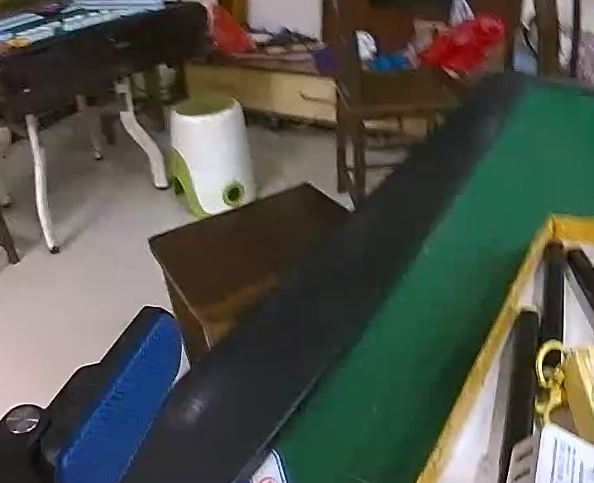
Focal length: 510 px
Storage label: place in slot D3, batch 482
Prompt: Which one is more distant from the lens: point <50, 344> or the dark low stool near <241, 255>?
Response: Point <50, 344>

Prompt: Depth of the box near <471, 475> from the viewer?
Response: Approximately 21 cm

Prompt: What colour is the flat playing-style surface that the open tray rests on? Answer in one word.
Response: Green

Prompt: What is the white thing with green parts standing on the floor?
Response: It is a plastic stool.

Prompt: Estimate the camera's range to point <568, 86>.
Response: Approximately 71 cm

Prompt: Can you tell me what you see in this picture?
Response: A cluttered room is seen past a green-topped table with a black edge, which holds a yellow-rimmed tray of dark rods and a gold-coloured item, with stools and another table on the floor beyond.

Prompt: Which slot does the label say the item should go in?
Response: Slot D3

Prompt: What depth does the camera see point <465, 157> at?
Response: Approximately 50 cm

